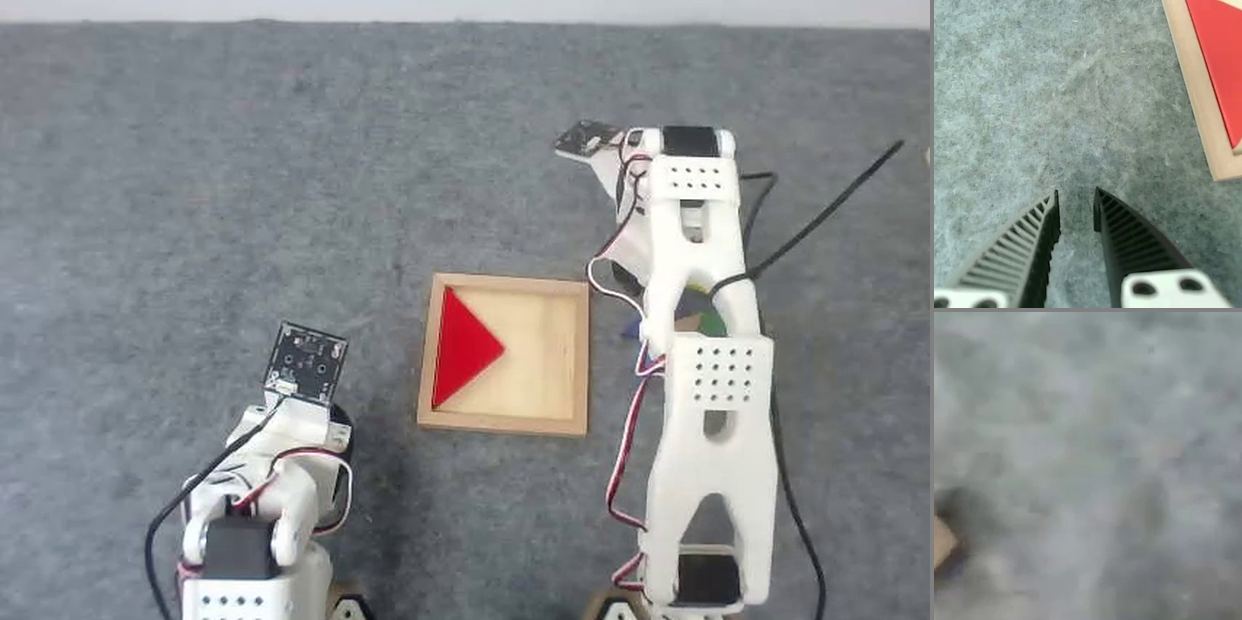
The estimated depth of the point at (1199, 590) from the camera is one hundred five millimetres.
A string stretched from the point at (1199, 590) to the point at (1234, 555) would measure eight millimetres.
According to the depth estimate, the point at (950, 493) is one hundred seven millimetres from the camera.
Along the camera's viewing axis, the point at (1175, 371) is ninety-four millimetres out.
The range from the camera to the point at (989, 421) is one hundred one millimetres.
